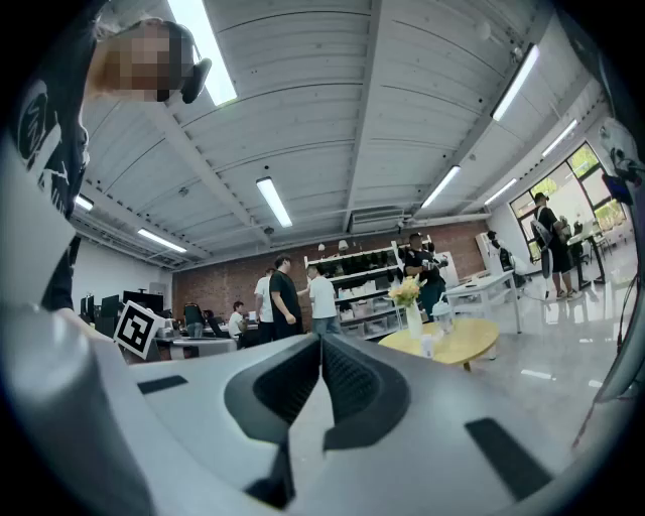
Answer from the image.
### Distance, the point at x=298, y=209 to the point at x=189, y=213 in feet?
7.2ft

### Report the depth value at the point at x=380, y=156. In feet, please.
6.8ft

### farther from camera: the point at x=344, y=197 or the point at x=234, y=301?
The point at x=234, y=301

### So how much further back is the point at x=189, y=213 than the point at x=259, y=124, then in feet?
3.2ft

